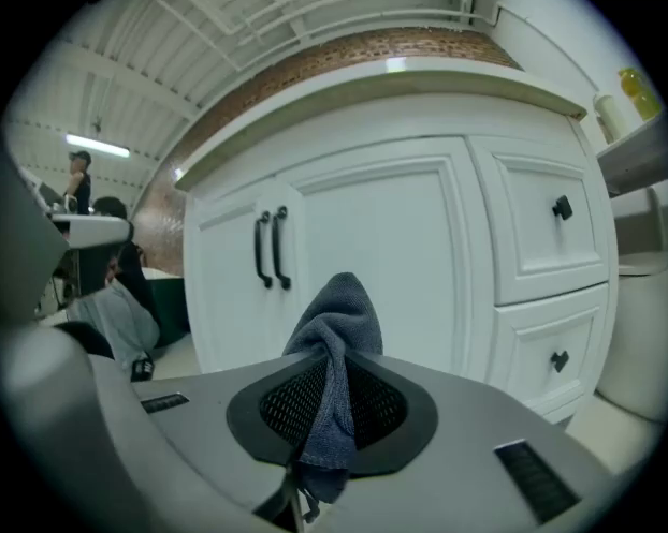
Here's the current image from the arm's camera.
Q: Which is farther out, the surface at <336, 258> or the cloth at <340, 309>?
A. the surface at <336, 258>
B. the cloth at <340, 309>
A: A.
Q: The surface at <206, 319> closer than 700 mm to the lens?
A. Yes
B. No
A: A.
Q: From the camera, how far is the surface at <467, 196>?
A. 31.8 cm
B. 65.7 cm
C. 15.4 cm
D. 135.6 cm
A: C.
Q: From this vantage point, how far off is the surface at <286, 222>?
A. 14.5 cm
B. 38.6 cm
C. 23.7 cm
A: C.
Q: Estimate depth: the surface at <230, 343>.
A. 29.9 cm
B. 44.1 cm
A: A.
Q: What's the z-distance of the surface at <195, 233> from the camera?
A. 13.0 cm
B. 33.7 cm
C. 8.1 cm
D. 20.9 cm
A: B.
